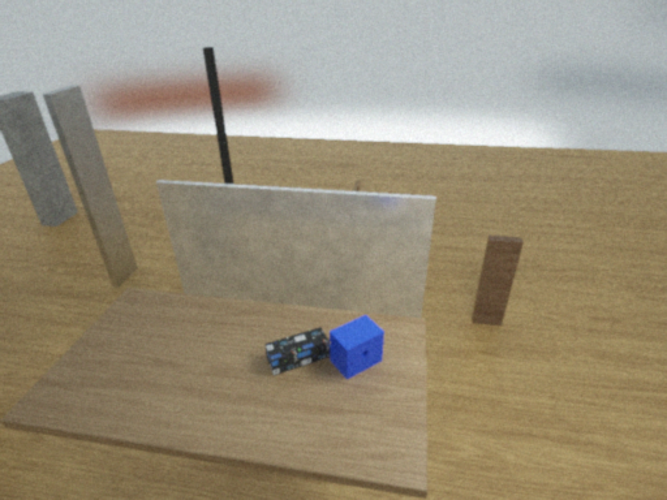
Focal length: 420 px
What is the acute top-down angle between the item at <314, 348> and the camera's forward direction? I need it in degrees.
67
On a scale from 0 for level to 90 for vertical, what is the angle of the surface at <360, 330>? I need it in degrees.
0
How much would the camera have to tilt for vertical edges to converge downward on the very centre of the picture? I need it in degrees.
58
